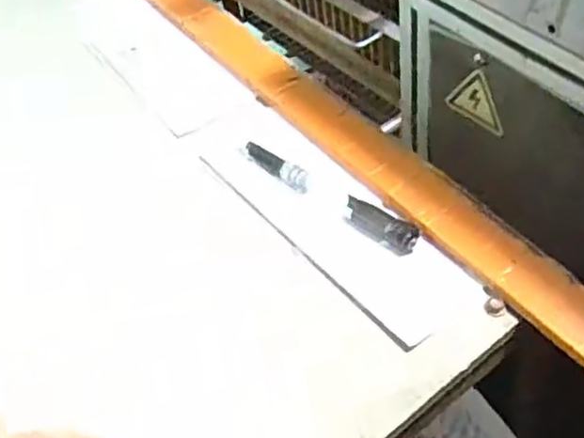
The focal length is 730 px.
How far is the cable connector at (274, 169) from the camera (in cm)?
46.9
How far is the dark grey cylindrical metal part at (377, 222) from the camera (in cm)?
42.7
